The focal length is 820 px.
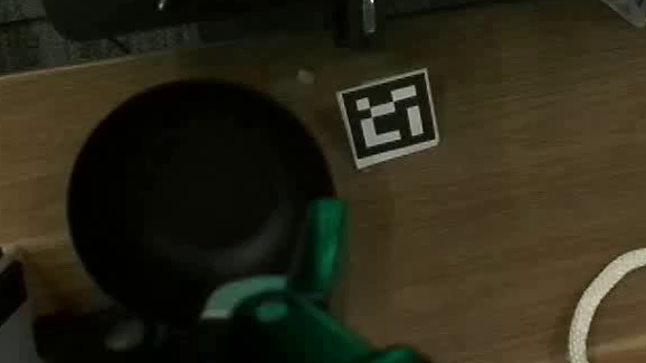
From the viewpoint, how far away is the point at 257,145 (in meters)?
0.607

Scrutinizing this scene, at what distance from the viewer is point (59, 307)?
2.105 feet

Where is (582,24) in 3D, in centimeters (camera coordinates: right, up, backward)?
(19.7, 11.9, -59.7)

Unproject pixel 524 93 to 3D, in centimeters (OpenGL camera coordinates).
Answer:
(15.4, 6.7, -60.9)

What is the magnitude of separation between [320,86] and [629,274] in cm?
28.8

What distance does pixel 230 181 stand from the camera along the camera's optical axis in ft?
2.014

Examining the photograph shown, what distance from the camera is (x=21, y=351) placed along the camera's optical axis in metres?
0.600

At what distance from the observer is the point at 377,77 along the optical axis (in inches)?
23.75

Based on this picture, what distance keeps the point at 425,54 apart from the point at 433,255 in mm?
157

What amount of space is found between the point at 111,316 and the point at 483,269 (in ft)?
0.920

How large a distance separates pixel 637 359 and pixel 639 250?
0.092 meters

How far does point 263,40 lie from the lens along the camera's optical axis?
0.593 metres

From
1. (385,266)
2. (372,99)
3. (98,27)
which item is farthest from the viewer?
(385,266)

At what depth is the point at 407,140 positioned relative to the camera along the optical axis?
612mm

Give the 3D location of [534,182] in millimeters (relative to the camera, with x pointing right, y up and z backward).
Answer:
(165, -1, -625)

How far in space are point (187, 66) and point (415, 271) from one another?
232 mm

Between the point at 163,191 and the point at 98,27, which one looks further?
the point at 163,191

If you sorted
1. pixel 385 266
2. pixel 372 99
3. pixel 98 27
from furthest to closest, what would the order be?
pixel 385 266, pixel 372 99, pixel 98 27

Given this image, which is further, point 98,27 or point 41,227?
point 41,227

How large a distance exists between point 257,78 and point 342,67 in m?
0.062

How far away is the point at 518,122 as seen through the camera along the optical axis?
2.015 ft

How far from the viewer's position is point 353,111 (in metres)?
0.592
